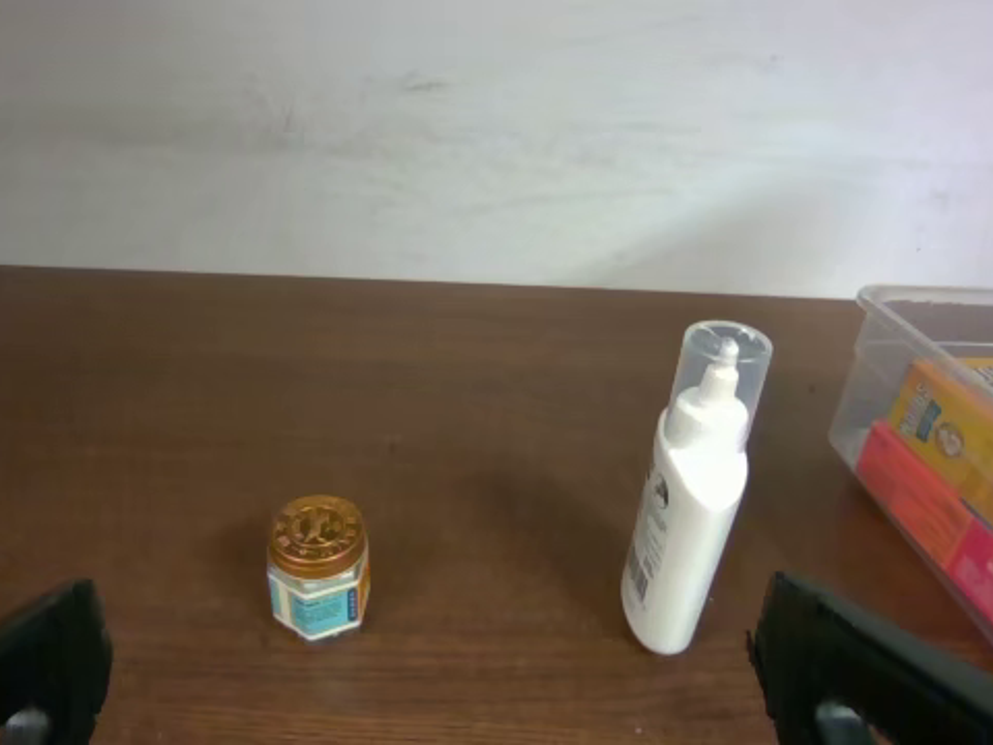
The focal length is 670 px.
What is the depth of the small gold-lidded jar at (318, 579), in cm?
28.1
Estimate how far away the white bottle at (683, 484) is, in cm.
23.8
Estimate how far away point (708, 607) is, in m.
0.311
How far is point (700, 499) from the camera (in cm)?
23.6
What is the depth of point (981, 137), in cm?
55.4
